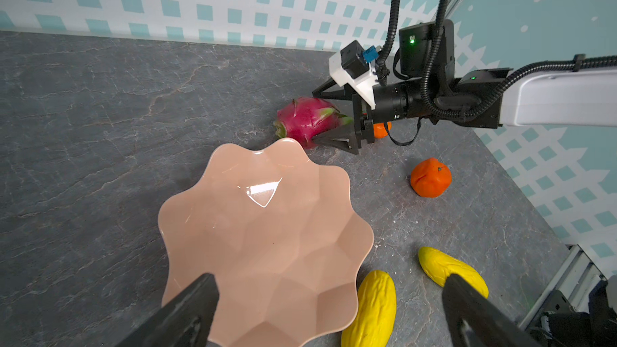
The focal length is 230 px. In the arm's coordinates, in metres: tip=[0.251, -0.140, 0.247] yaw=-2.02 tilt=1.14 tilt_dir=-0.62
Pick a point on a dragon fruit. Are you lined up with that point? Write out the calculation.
Dragon fruit: pixel (310, 116)
Going straight down, the gripper lands at: (261, 322)
Offset right in the picture ≈ 0.029 m
Offset up in the picture ≈ 0.258 m
Picture right, in the arm's axes = (cos(yaw), sin(yaw)) = (cos(-2.02), sin(-2.02)) = (-0.434, -0.901)
Picture up, in the arm's axes = (-sin(yaw), cos(yaw)) = (0.901, -0.434)
Move = offset right * picture right + offset up * picture up = 0.029 * (-0.434, -0.901) + 0.258 * (0.901, -0.434) = (0.220, -0.138) m
New position = tip + move = (0.251, -0.140) + (0.220, -0.138) = (0.471, -0.278) m
Distance to move = sqrt(0.220^2 + (-0.138)^2) = 0.260 m
Lined up (within 0.02 m)? 0.260 >= 0.02, so no
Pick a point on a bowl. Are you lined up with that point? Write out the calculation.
Bowl: pixel (267, 226)
Going straight down, the gripper lands at: (261, 322)
Offset right in the picture ≈ -0.006 m (as if seen from straight overhead; perspective puts the point's pixel right of the landing spot)
Offset up in the picture ≈ 0.110 m
Picture right, in the arm's axes = (cos(yaw), sin(yaw)) = (cos(-2.02), sin(-2.02)) = (-0.434, -0.901)
Picture up, in the arm's axes = (-sin(yaw), cos(yaw)) = (0.901, -0.434)
Move = offset right * picture right + offset up * picture up = -0.006 * (-0.434, -0.901) + 0.110 * (0.901, -0.434) = (0.102, -0.042) m
New position = tip + move = (0.251, -0.140) + (0.102, -0.042) = (0.353, -0.182) m
Distance to move = sqrt(0.102^2 + (-0.042)^2) = 0.110 m
Lined up (within 0.02 m)? 0.110 >= 0.02, so no
